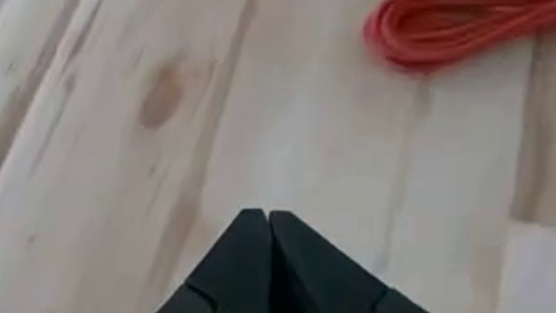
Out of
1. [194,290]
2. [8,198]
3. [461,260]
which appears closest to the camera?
[194,290]

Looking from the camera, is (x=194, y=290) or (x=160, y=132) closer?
(x=194, y=290)

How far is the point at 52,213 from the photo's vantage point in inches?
10.15

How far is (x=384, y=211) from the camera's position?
25.0cm

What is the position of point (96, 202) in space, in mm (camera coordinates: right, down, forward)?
(-82, 21, 259)

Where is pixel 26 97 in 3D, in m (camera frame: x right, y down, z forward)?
(-0.126, -0.029, 0.284)

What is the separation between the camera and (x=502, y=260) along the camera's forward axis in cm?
23.9

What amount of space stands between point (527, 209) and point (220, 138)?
12.9 cm

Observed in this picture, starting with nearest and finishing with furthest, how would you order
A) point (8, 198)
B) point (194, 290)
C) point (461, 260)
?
point (194, 290) < point (461, 260) < point (8, 198)

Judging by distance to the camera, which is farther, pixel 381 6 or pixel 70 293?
pixel 381 6

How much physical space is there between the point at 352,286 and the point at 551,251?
0.621ft

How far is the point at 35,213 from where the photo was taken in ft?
0.847

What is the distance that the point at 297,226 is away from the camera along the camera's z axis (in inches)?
3.86

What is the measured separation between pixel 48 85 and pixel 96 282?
0.348ft

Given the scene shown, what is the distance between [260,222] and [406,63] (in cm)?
18.9

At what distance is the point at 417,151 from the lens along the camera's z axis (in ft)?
0.853

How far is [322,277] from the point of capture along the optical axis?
78 mm

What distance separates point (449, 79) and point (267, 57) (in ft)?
0.269

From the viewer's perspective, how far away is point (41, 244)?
0.252 metres

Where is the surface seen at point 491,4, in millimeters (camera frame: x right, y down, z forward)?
(92, -66, 269)

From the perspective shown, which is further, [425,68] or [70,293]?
[425,68]

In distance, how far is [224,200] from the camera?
0.840 ft

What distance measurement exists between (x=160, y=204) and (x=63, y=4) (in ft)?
0.430
